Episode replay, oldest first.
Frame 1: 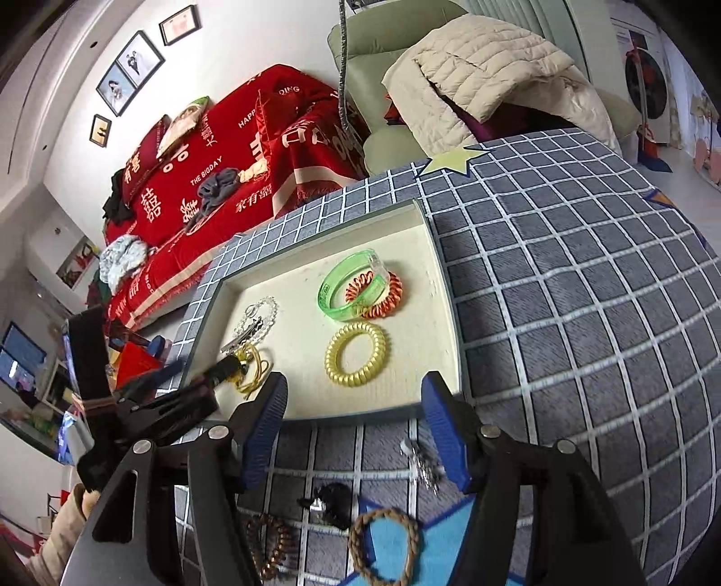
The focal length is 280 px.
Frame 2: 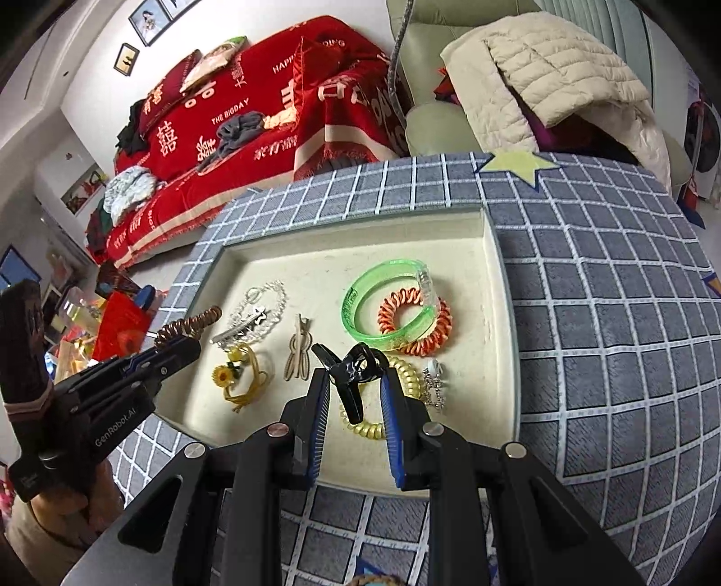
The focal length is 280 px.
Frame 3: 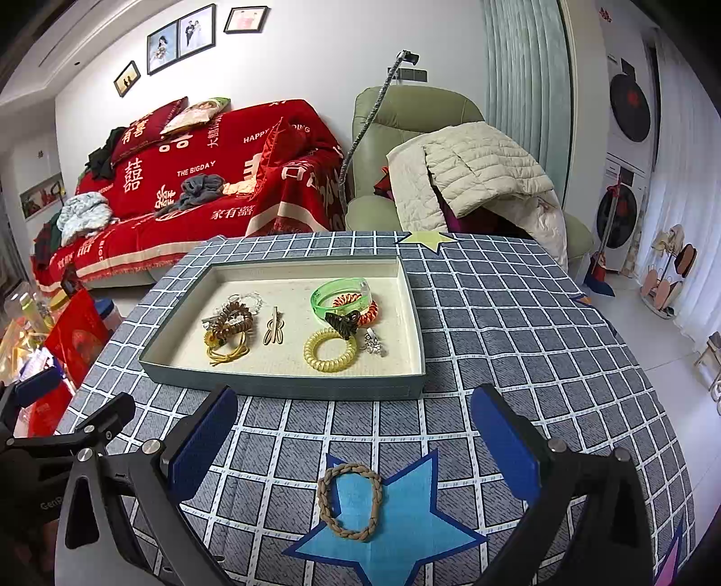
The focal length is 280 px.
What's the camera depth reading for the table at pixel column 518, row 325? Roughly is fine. Around 303 mm.
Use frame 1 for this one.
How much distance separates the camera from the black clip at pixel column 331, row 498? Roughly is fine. The depth is 152 mm.
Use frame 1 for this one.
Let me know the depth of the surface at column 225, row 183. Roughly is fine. The surface at column 225, row 183 sits about 1265 mm away.
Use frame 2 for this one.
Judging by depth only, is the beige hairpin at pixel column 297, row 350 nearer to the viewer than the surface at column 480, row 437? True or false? False.
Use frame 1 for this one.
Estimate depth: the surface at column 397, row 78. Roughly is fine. Looks like 579 mm.
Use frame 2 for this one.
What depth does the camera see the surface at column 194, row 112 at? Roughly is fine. I'd estimate 1238 mm.
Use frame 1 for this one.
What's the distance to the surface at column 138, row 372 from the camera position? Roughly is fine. Its depth is about 502 mm.
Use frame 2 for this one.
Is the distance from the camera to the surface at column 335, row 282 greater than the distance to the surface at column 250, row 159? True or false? False.
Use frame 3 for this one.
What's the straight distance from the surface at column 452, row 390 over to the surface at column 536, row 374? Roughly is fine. I'd say 101 mm.
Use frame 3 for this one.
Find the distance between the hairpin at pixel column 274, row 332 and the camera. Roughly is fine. Looks like 305 mm.
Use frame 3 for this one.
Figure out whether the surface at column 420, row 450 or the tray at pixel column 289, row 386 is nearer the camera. Should be the surface at column 420, row 450.
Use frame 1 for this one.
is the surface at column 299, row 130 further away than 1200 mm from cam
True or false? False.
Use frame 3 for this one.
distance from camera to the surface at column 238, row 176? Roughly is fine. I'd say 1398 mm.
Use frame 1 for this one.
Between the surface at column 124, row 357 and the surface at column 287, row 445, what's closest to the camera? I'd say the surface at column 287, row 445.
